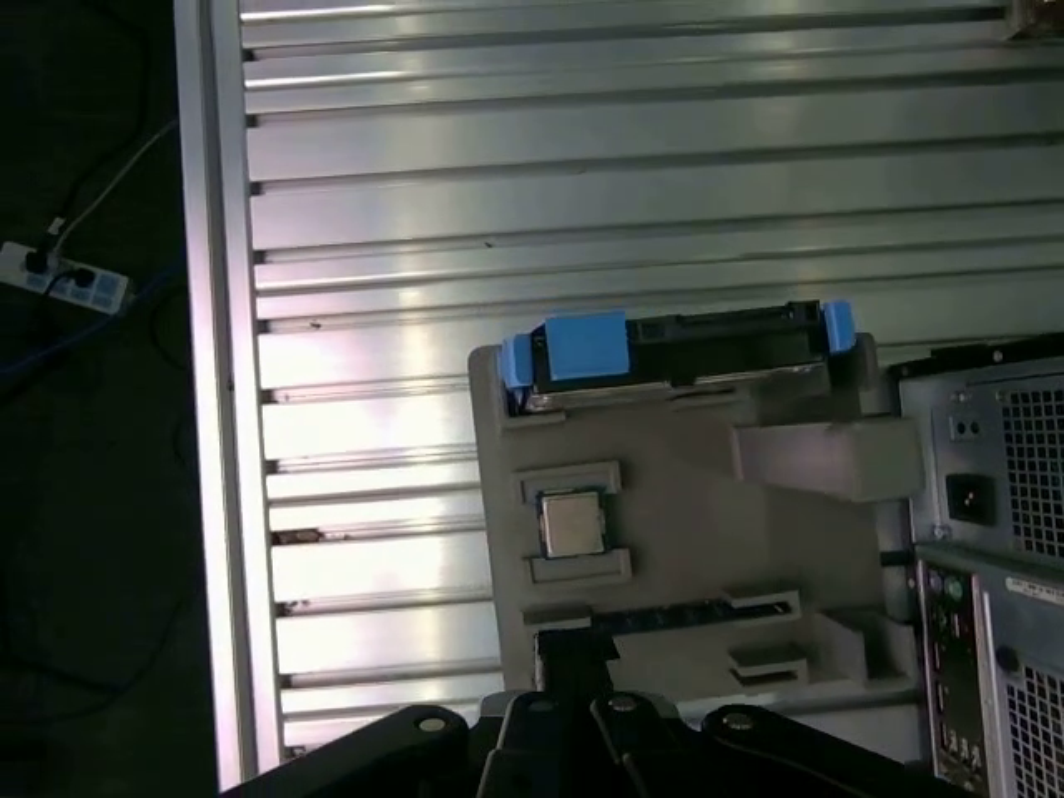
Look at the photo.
How wide should I open the fingers to get around the small silver chip? (Unit: centimetres) Answer in JSON.
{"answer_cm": 3.4}
